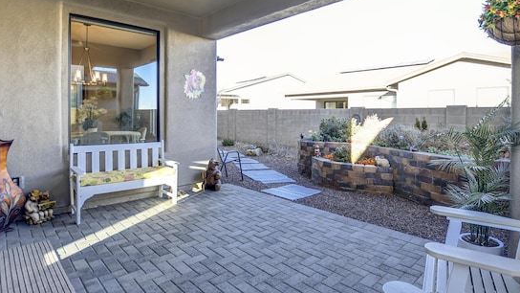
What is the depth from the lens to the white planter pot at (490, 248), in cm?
238.1
